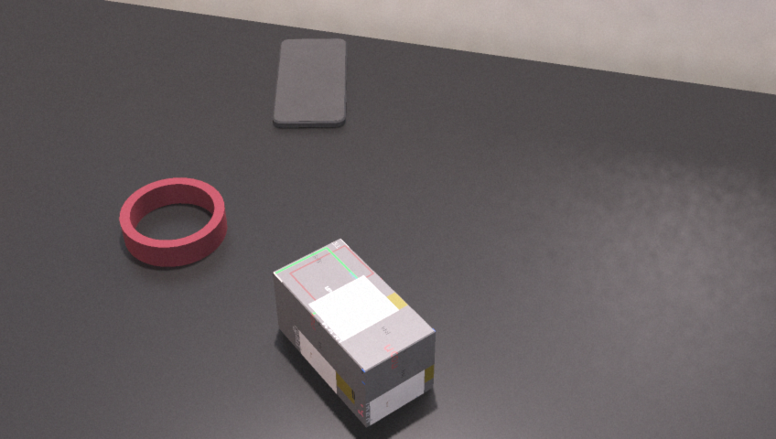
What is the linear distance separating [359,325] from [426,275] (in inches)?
5.78

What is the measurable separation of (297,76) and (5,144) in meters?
0.309

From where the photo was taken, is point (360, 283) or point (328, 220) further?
point (328, 220)

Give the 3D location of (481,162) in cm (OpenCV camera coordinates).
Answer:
(9.3, -5.7, 102.8)

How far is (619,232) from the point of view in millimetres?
953

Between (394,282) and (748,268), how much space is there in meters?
0.313

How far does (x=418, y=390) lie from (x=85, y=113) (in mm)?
503

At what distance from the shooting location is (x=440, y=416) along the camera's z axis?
2.629ft

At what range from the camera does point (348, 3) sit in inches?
49.76

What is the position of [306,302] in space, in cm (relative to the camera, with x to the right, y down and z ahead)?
(-6.3, 6.4, 79.8)

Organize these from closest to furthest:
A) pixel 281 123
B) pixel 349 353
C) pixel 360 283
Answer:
pixel 349 353 < pixel 360 283 < pixel 281 123

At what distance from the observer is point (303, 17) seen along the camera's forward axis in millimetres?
1295

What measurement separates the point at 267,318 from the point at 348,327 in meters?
0.121

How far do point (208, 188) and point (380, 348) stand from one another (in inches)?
11.20

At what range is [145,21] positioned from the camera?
122.1cm

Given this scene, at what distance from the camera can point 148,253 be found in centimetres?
91.5

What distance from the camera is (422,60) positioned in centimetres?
115.9

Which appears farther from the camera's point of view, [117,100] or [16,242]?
[117,100]

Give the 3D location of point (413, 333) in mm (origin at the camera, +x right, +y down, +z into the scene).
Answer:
(19, 85, 774)

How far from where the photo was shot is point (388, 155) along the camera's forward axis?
1.036m

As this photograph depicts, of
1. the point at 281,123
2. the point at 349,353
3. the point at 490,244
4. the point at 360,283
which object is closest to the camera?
the point at 349,353

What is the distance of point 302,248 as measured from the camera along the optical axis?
0.939 meters

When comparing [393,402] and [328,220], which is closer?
[393,402]
